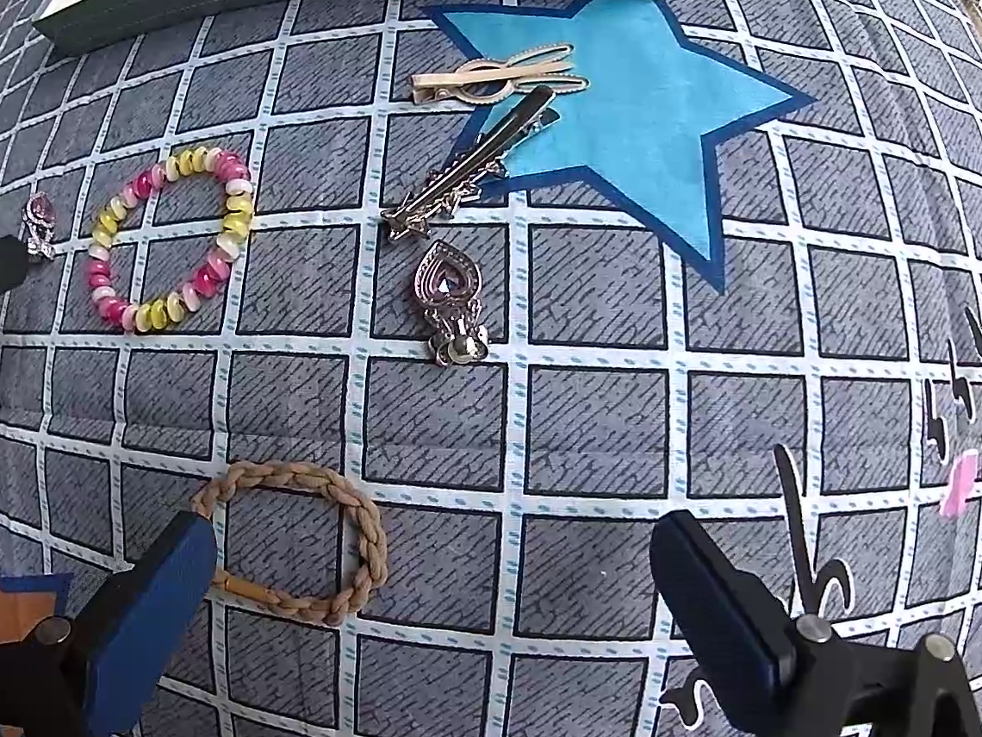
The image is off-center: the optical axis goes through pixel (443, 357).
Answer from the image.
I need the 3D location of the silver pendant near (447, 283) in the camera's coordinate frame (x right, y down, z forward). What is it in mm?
(4, -23, 141)

